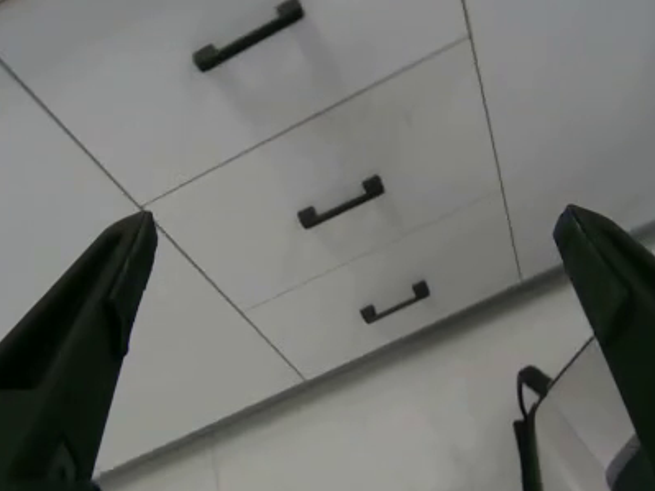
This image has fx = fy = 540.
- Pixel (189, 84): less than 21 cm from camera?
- Nope
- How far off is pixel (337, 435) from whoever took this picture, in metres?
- It's 0.886 m away.
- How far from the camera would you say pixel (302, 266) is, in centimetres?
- Its depth is about 67.3 cm.
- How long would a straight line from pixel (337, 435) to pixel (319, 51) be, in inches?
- 24.7 in or so.
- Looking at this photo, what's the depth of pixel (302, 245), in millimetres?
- The camera is 649 mm from pixel (302, 245).
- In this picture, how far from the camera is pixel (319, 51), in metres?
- 0.500 m.
